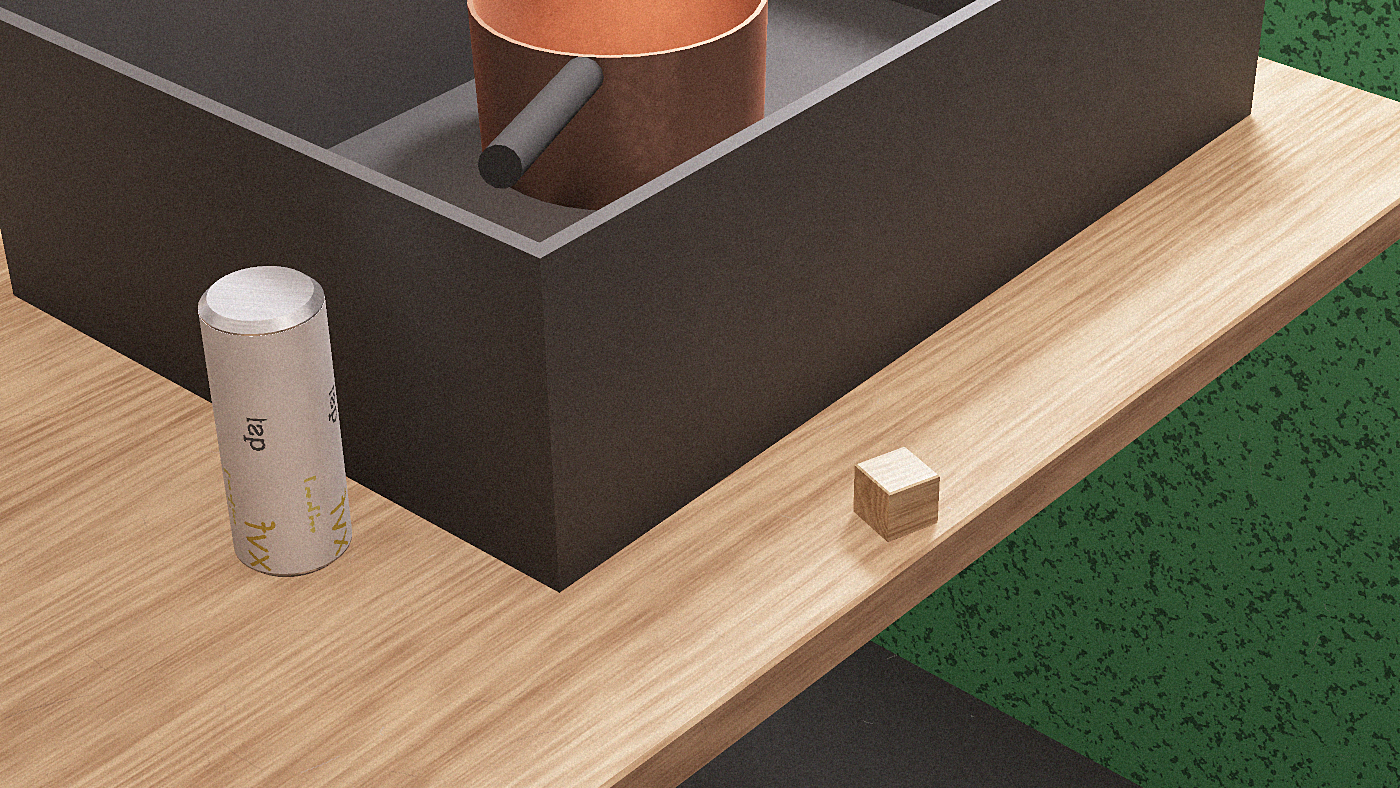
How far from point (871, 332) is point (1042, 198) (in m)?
0.149

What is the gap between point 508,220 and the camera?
4.359 feet

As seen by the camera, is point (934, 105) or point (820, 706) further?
point (820, 706)

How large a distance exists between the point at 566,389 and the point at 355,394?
0.135 meters

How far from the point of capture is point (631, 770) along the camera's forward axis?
96.0 cm

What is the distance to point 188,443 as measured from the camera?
1.155 m

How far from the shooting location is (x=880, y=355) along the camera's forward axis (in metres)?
1.196

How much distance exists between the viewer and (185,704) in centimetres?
99.5

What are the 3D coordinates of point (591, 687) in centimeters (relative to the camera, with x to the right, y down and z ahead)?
(-4.5, 12.3, 100.1)

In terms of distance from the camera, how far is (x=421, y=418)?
3.500 ft

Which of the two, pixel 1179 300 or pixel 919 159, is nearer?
pixel 919 159

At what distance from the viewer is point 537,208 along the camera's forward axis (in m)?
1.340

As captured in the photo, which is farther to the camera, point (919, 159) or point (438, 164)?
point (438, 164)

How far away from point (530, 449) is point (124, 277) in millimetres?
282

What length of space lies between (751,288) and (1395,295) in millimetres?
702

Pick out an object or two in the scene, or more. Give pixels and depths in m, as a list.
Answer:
- pot [610, 93]: 1.294 m
- block [896, 494]: 1.068 m

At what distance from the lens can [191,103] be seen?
1081 mm

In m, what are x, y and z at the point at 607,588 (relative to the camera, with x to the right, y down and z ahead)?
(-0.041, 0.086, 1.056)
